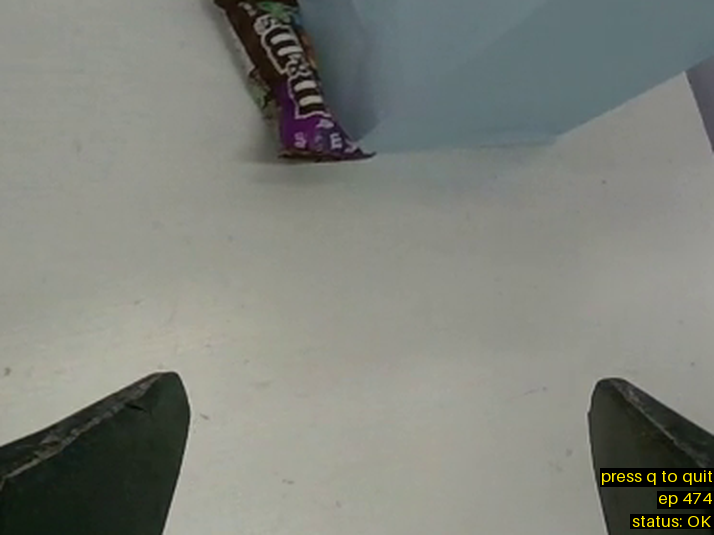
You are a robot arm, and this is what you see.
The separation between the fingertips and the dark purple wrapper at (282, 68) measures 0.328 m.
